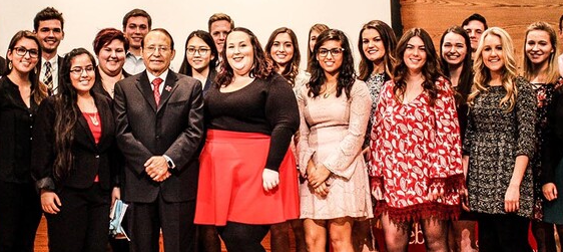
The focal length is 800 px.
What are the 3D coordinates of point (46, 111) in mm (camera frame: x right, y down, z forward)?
(-1071, -64, 3625)

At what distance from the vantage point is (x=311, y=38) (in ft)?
14.7

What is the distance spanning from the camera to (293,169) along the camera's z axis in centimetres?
381

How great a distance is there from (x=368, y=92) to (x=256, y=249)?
35.4 inches

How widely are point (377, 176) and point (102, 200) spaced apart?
130 cm

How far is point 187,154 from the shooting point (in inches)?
144

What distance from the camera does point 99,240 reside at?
12.1 feet

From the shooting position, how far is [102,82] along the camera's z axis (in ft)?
13.4

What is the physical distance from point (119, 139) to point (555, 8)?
3601mm

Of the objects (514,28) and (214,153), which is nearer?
(214,153)

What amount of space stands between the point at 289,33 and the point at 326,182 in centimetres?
79

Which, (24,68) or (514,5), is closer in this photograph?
(24,68)

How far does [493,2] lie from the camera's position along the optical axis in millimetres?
5948

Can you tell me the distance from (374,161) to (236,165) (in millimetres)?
670

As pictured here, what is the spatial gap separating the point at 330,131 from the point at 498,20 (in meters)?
2.63

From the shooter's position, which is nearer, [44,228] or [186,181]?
[186,181]

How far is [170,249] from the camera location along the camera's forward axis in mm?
3679

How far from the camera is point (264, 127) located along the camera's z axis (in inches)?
148

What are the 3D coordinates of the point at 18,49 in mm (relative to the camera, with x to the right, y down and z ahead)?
(-1205, -349, 3654)

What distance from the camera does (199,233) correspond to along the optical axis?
14.0 feet

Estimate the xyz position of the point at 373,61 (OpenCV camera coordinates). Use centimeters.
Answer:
(47, -33, 421)
